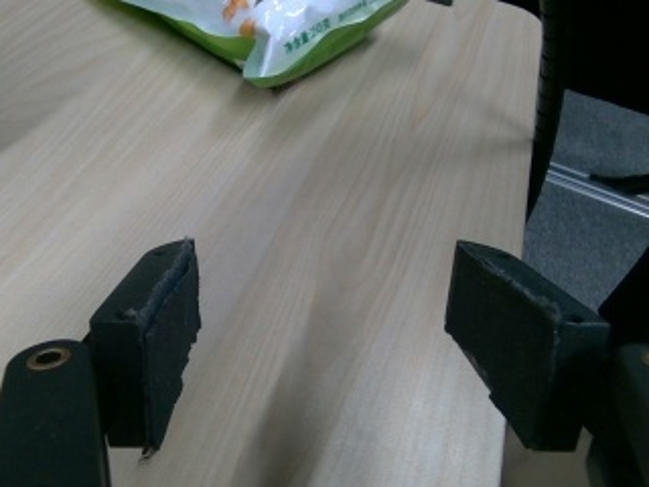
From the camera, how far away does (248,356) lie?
15.8 cm

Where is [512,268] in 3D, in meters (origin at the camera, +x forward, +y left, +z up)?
(0.090, -0.036, -0.005)

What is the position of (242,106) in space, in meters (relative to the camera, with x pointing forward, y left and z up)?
(0.237, 0.045, 0.075)

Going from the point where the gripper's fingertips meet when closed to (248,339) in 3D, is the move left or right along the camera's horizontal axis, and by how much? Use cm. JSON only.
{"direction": "left", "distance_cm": 2.8}

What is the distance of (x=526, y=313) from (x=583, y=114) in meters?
1.680

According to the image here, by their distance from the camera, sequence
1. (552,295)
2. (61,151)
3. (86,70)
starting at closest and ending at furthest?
(552,295) → (61,151) → (86,70)

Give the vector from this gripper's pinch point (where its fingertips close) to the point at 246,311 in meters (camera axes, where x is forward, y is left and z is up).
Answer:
(0.054, 0.030, -0.019)

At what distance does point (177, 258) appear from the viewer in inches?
3.50

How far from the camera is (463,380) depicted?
16.9cm

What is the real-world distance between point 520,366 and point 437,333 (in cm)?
9.9

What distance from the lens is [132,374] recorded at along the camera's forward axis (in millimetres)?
67

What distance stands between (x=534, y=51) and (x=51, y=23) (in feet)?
1.063

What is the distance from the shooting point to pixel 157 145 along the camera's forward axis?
20.9cm

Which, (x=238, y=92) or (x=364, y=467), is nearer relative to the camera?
(x=364, y=467)

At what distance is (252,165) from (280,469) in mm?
134

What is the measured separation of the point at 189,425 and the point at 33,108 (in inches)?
6.95

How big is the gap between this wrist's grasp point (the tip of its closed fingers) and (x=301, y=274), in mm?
69

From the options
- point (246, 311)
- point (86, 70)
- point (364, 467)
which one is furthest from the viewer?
point (86, 70)

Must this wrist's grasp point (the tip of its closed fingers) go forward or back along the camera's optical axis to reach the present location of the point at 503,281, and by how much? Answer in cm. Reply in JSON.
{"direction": "back", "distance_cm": 2.8}

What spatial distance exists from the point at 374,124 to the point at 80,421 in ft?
0.729

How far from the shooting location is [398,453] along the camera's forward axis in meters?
0.149

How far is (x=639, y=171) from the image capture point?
136.8 centimetres

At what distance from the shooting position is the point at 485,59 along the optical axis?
12.25 inches

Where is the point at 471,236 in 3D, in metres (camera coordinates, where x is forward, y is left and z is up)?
(0.212, -0.068, 0.003)

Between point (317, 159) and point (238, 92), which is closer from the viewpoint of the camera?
point (317, 159)

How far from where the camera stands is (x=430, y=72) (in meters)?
0.289

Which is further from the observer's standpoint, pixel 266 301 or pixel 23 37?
pixel 23 37
